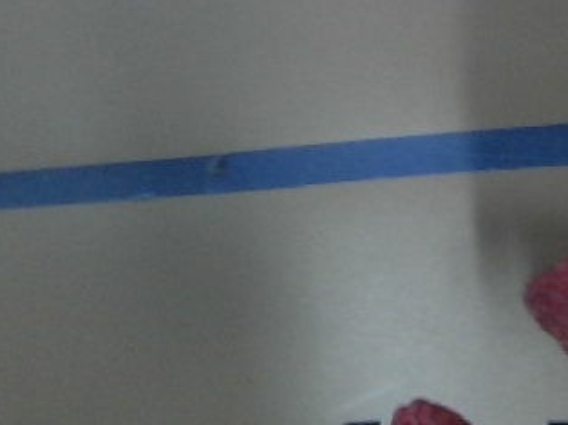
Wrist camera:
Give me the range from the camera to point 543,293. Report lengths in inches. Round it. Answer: 7 inches
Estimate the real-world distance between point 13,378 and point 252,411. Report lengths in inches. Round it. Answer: 3 inches
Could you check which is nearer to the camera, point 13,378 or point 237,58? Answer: Point 237,58
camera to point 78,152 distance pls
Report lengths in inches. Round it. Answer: 9 inches
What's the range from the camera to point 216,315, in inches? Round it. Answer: 9 inches
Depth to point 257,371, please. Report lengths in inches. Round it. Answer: 9 inches
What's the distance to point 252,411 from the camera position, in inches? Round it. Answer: 9 inches
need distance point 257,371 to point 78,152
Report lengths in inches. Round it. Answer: 3 inches
